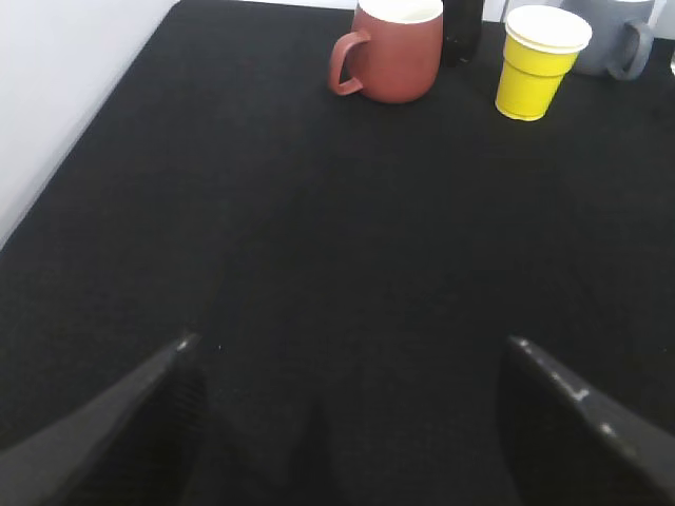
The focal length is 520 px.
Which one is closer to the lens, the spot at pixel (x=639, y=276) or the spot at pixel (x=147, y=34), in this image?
the spot at pixel (x=639, y=276)
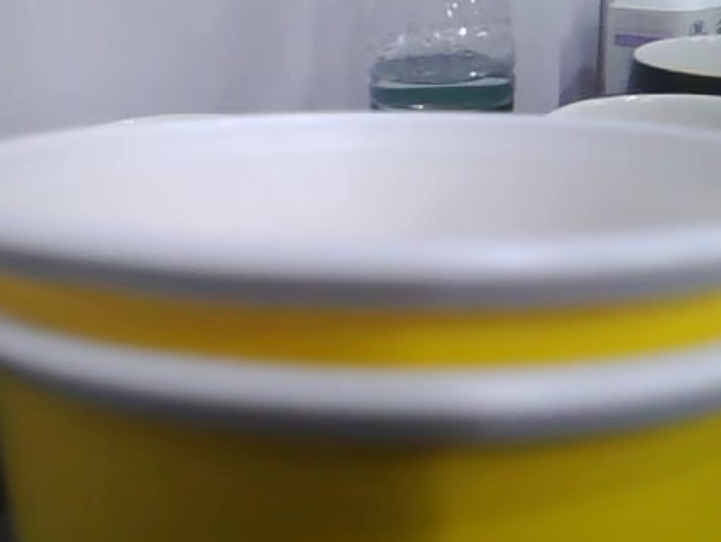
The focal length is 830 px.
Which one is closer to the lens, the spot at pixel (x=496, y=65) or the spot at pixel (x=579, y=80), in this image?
the spot at pixel (x=496, y=65)
